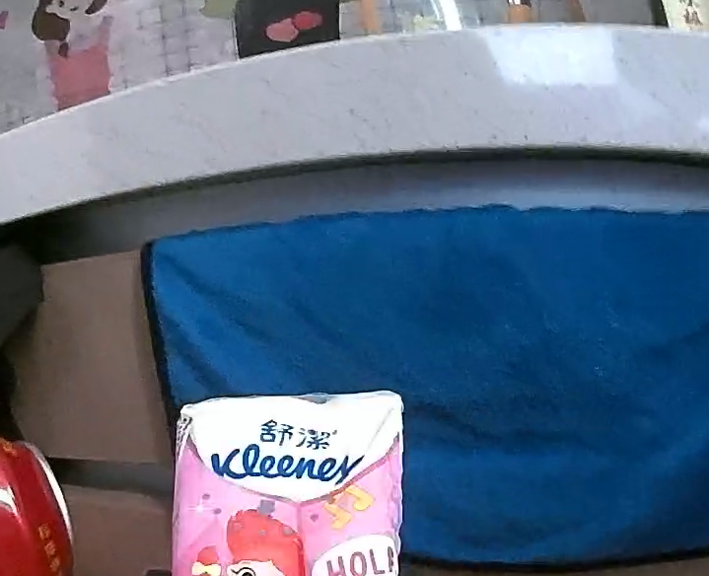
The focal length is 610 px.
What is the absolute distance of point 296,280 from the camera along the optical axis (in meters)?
0.284

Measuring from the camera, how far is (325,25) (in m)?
0.837

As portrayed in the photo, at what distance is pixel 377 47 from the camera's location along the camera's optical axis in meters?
0.243

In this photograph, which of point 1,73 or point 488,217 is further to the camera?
point 1,73

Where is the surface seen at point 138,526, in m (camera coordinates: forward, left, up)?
(0.346, 0.138, -0.149)

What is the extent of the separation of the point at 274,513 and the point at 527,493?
19.5cm

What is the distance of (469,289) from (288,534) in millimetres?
178

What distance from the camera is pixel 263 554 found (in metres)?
0.099

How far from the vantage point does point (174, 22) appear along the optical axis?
2.929 feet

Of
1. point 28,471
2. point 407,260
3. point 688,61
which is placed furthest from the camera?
point 407,260

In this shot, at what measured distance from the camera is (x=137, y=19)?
2.971 ft

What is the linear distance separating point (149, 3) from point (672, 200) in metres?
0.910

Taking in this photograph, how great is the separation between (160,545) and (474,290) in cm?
25.2

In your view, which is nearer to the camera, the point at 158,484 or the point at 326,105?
the point at 326,105

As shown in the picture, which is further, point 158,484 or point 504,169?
point 158,484

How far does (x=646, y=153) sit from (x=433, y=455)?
0.168m

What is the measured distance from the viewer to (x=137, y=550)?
0.351 metres

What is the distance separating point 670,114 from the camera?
21.8 centimetres

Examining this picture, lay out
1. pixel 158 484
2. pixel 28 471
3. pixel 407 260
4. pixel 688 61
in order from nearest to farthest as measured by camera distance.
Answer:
pixel 28 471, pixel 688 61, pixel 407 260, pixel 158 484

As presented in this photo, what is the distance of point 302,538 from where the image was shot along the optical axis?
0.332 ft

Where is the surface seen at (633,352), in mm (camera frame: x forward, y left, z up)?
(246, -123, -22)

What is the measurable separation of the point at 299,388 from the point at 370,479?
182mm

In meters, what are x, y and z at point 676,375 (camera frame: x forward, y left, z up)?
(0.242, -0.144, -0.031)
